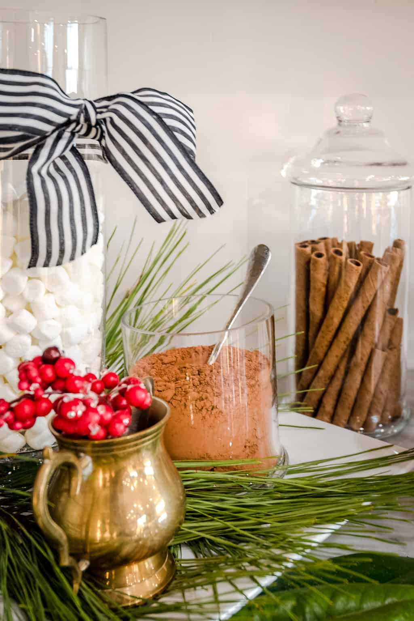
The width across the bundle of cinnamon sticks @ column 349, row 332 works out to 7.8 centimeters.
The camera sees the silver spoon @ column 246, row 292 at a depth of 68.1 centimeters.
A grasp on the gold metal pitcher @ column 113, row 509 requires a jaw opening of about 8.2 centimeters.
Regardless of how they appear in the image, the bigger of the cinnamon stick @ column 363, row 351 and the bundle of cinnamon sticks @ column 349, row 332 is the bundle of cinnamon sticks.
